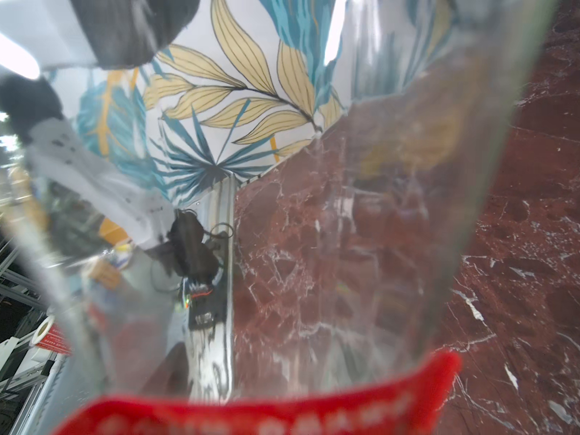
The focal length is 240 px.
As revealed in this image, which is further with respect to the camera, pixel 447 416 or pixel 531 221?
pixel 531 221

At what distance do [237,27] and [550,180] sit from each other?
534 millimetres

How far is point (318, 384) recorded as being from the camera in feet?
0.241

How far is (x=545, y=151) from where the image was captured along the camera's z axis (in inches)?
13.05

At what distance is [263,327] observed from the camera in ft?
1.183

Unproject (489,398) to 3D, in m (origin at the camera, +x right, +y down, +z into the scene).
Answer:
(0.164, 0.141, 0.229)

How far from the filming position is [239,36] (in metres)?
0.487

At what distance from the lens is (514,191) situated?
318mm

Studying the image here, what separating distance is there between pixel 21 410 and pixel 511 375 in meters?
0.896

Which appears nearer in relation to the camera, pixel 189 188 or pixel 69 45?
pixel 69 45

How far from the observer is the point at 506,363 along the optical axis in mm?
237

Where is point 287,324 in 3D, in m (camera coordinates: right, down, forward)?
(-0.006, 0.139, 0.347)

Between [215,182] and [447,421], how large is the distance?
62.2 centimetres

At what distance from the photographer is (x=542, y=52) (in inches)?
16.91

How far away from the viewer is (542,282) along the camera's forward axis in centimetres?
25.9

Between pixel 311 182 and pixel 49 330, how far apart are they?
2.136 feet

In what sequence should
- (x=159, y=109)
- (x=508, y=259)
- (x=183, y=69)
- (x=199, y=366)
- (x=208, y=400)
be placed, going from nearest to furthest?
1. (x=208, y=400)
2. (x=508, y=259)
3. (x=199, y=366)
4. (x=183, y=69)
5. (x=159, y=109)
